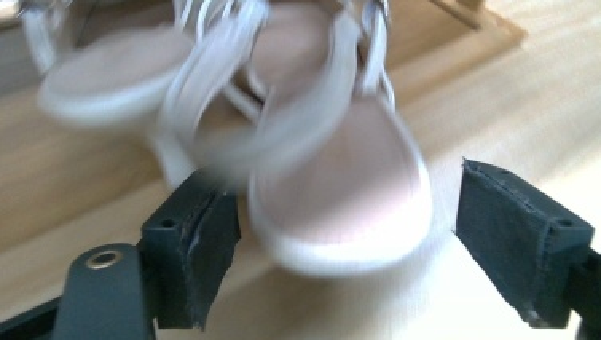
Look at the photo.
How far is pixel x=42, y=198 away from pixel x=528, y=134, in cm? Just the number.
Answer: 25.1
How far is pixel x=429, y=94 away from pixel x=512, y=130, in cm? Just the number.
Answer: 4.9
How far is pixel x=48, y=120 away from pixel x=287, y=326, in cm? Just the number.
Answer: 17.6
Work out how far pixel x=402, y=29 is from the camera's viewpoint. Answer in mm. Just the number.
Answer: 234
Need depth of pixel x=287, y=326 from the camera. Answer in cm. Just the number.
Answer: 13.7
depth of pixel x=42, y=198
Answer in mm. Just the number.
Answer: 170
